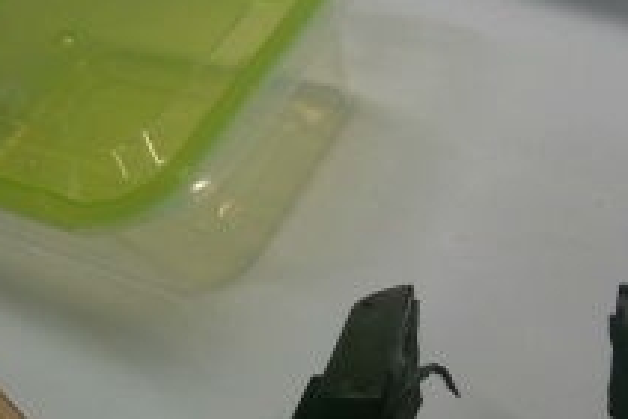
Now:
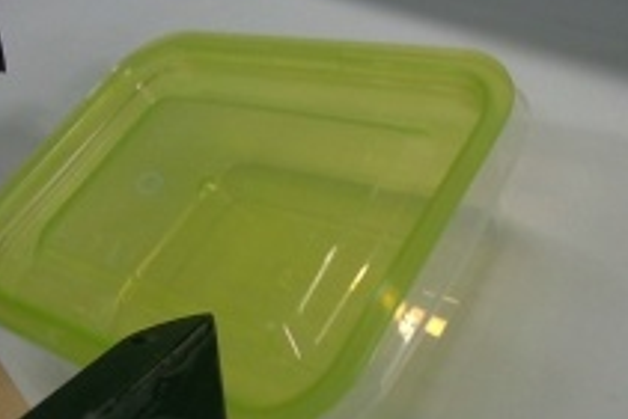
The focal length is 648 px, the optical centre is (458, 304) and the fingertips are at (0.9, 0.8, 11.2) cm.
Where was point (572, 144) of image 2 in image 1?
[417, 31]
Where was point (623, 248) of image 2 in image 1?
[457, 117]
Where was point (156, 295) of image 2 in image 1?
[28, 153]
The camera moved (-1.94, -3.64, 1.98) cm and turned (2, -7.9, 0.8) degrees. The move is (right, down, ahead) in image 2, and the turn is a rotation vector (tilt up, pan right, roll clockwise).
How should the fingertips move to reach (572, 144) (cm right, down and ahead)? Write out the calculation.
Same point in image 1: (417, 31)
Lens distortion: small
Corrected for the turn = (417, 31) rotated by (-2, 7.9, -0.8) degrees = (503, 57)
Shift in y = 57 - 144 = -87 px
Pixels from centre = 57 - 304 = -247 px
Depth = (focal length * move down - pixels from centre * move ahead) / shift = (648 * (-3.64) - (-247) * 1.98) / (-87) = (-2358.72 - (-489.06)) / (-87) = -1869.66 / (-87) = 21.5 cm
Right of the camera = (x - centre x) * depth / focal length = (572 - 458) * 21.5 / 648 = 3.8 cm
Down from the camera = (y - centre y) * depth / focal length = (144 - 304) * 21.5 / 648 = -5.3 cm
Offset = (right, down, depth) - fingertips = (3.8, -5.3, 21.5) - (0.9, 0.8, 11.2) = (2.9, -6.1, 10.3) cm
Between the fingers? no
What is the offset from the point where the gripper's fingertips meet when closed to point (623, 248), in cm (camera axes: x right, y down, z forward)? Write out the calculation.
Same point in image 1: (457, 117)
Lens distortion: small
Corrected for the turn = (457, 117) rotated by (-2, 7.9, -0.8) degrees = (544, 139)
Shift in y = 139 - 248 = -109 px
Pixels from centre = 139 - 304 = -165 px
Depth = (focal length * move down - pixels from centre * move ahead) / shift = (648 * (-3.64) - (-165) * 1.98) / (-109) = (-2358.72 - (-326.7)) / (-109) = -2032.02 / (-109) = 18.6 cm
Right of the camera = (x - centre x) * depth / focal length = (623 - 458) * 18.6 / 648 = 4.7 cm
Down from the camera = (y - centre y) * depth / focal length = (248 - 304) * 18.6 / 648 = -1.6 cm
Offset = (right, down, depth) - fingertips = (4.7, -1.6, 18.6) - (0.9, 0.8, 11.2) = (3.8, -2.4, 7.4) cm
Between the fingers? no
